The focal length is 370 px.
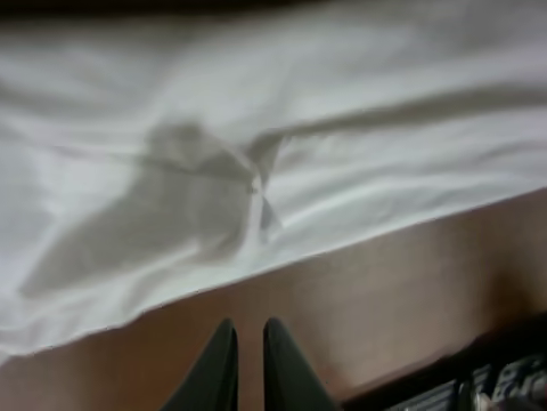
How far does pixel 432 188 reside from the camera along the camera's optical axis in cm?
28.0

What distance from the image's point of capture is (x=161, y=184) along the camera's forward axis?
191 mm

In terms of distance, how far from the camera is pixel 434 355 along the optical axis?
39.4 cm

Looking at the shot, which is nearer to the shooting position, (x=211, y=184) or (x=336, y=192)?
(x=211, y=184)

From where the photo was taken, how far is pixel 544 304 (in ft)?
1.410

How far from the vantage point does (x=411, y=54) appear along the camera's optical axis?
0.217 m

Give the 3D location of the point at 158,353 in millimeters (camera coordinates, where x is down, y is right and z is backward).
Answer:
(104, -81, -255)

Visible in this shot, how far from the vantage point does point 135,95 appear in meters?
0.147

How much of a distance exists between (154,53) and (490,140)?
0.248 metres

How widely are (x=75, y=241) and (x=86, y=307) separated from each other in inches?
2.00

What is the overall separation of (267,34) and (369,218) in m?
0.155

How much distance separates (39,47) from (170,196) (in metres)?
0.094

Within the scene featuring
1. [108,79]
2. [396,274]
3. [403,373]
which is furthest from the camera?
[403,373]

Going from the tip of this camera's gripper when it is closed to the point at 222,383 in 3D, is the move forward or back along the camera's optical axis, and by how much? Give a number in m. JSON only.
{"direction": "back", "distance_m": 0.028}

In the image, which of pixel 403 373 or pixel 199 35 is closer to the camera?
pixel 199 35

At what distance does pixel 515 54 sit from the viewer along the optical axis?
0.251 meters

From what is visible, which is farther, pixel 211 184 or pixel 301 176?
pixel 301 176

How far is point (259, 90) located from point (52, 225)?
11.5cm

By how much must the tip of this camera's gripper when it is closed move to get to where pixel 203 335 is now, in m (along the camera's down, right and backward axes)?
(0.059, -0.045, -0.168)

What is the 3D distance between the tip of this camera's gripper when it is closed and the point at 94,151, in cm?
10.9

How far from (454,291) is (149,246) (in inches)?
11.23

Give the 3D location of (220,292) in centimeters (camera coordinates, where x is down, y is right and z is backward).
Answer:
(5.9, -3.6, -25.1)

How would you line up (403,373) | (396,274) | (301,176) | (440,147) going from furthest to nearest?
(403,373), (396,274), (440,147), (301,176)

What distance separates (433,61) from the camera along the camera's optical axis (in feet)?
0.746

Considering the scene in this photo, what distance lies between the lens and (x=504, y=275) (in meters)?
0.372

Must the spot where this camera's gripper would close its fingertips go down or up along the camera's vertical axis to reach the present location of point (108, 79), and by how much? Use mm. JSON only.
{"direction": "up", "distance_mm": 83}

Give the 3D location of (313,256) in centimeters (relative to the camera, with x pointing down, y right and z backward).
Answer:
(3.6, 2.8, -26.7)
